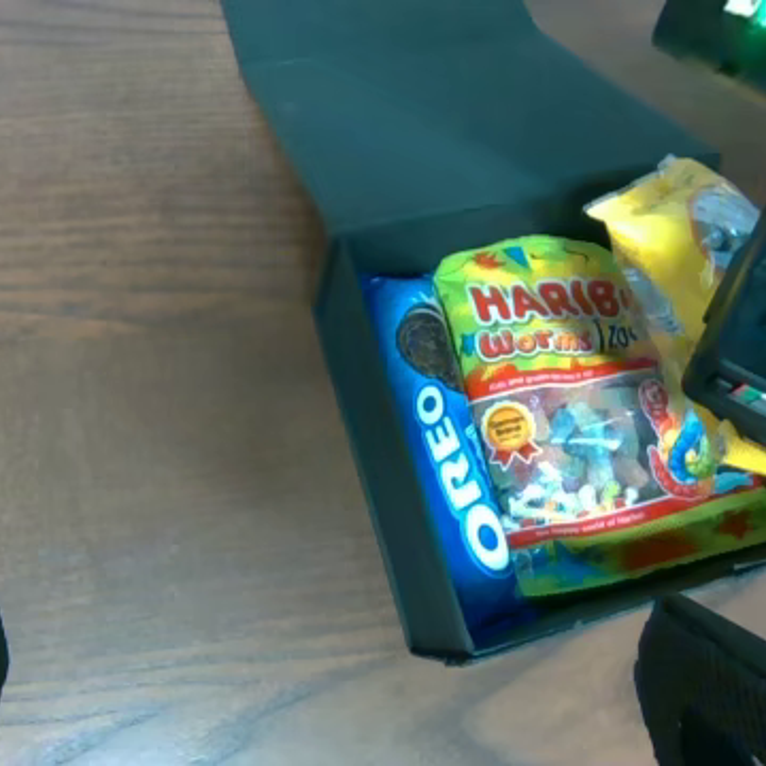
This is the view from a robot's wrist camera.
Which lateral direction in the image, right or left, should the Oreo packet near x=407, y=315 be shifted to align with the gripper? left
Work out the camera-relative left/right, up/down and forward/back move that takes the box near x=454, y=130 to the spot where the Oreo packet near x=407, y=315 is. left: 2.9 cm; down: 10.0 cm; back: 3.3 cm
